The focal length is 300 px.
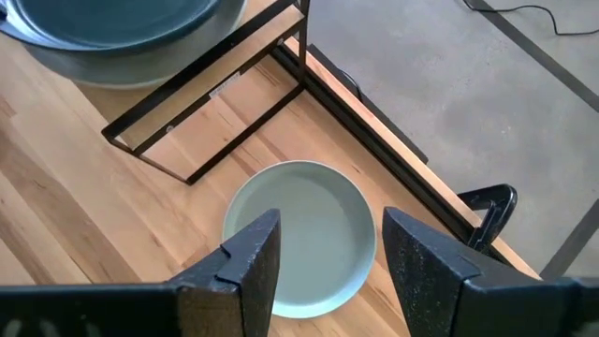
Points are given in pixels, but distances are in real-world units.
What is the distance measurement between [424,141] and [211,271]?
141.1cm

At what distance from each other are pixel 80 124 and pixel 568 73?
1982mm

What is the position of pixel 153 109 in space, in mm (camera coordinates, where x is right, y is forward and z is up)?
(-113, 227, 45)

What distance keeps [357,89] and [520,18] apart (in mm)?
980

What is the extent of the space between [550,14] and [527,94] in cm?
50.4

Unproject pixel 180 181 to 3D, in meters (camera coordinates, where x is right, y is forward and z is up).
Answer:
(-0.162, 0.393, -0.016)

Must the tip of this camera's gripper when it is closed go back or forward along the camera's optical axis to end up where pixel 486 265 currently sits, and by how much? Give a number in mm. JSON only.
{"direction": "back", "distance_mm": 43}

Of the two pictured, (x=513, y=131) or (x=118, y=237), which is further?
(x=513, y=131)

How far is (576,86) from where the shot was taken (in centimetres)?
147.4

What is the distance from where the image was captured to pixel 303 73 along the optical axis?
40.0 centimetres

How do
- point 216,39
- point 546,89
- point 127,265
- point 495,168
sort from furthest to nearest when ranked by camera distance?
point 546,89 > point 495,168 > point 127,265 > point 216,39

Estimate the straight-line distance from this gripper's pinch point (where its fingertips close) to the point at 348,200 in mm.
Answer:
289

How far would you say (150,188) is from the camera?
1.273 ft

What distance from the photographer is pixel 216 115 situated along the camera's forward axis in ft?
1.366

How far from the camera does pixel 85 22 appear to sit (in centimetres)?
24.3

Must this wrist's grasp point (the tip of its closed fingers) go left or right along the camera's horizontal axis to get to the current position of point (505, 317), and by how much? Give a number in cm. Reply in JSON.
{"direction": "right", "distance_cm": 2.3}

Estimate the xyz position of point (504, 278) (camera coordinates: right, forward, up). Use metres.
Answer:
(0.040, 0.060, -0.022)

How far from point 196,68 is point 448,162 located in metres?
1.318

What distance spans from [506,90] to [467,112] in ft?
0.810

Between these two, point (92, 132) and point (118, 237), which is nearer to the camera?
point (118, 237)

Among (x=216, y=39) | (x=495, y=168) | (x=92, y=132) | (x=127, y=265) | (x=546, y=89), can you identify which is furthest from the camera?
(x=546, y=89)

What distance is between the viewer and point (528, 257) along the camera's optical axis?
126.8 centimetres

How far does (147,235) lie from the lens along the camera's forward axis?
375mm

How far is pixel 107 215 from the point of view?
377 mm

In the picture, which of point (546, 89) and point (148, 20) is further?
point (546, 89)

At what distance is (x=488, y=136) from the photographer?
4.528ft

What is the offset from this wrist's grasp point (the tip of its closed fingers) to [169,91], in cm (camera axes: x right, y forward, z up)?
(-11.3, 12.1, 7.8)
